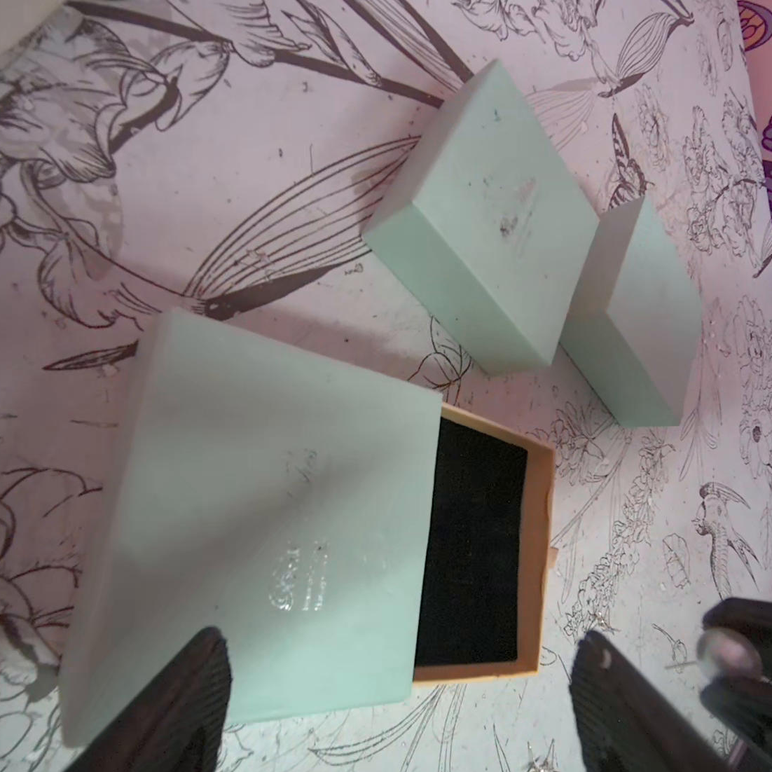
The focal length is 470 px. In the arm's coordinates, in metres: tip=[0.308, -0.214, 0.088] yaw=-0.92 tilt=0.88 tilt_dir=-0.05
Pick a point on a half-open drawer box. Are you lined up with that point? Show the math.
Half-open drawer box: pixel (263, 531)
Where the gripper would land if it went straight down: (307, 610)
Error right in the image ≈ -0.013 m
Error up in the image ≈ 0.020 m
Image right, in the arm's axes = (cos(yaw), sin(yaw)) = (cos(-0.92), sin(-0.92)) = (0.606, -0.796)
Image up, in the arm's axes = (-sin(yaw), cos(yaw)) = (0.796, 0.606)
Move = error right · image right + error up · image up = -0.013 · (0.606, -0.796) + 0.020 · (0.796, 0.606) = (0.008, 0.022) m
Target = tip + move = (0.308, -0.214) + (0.008, 0.022) = (0.316, -0.192) m
Length of the move = √(0.008² + 0.022²) = 0.023 m
Lined up (within 0.02 m)? 0.023 ≥ 0.02, so no
